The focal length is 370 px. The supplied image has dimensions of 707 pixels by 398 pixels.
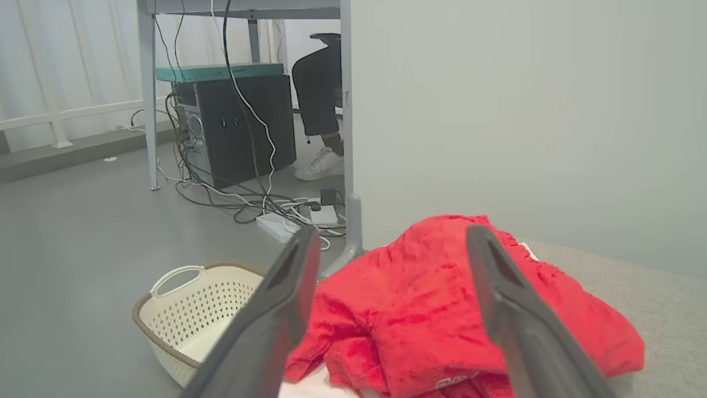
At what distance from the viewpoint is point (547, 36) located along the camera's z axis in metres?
0.631

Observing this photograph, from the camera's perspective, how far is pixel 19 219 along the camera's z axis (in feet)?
4.690

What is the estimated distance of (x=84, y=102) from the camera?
2.049 metres

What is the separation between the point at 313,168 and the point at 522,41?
132.8 cm

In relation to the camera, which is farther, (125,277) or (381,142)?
(125,277)

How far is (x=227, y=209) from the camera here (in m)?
1.581

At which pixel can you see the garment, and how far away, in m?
[447, 329], 0.242 m

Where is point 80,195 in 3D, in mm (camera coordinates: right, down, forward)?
(-1125, -11, 1650)

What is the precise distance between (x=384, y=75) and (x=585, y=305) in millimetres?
683

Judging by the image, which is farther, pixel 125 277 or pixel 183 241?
pixel 183 241

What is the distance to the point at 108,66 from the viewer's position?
2.091 m

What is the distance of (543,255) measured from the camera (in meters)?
0.438

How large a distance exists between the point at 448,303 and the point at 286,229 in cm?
114.0

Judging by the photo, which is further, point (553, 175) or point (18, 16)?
point (18, 16)

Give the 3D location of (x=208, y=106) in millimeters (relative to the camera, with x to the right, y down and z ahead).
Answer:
(-555, -357, 1515)

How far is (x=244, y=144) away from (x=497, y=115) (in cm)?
123.9

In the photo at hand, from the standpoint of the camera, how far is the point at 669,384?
245mm

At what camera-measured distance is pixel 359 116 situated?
0.902 meters
